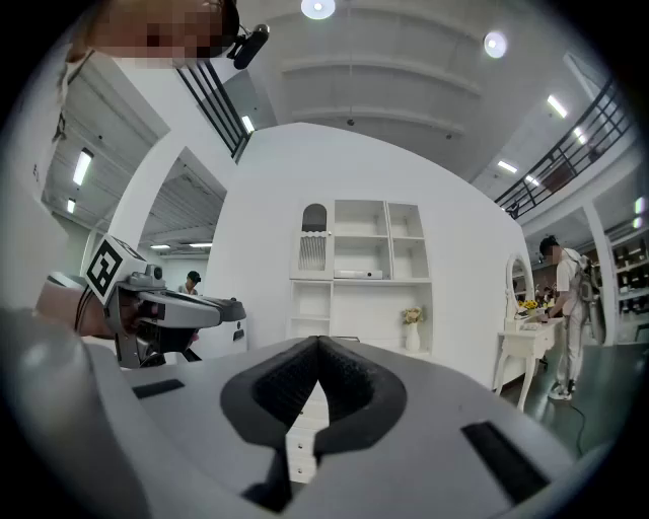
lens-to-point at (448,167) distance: 2912mm
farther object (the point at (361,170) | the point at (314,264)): The point at (361,170)
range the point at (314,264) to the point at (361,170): 1214mm
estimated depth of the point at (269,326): 1168mm
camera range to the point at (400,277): 1199mm
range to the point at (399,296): 1159mm
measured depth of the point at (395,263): 1232mm
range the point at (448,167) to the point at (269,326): 5049mm
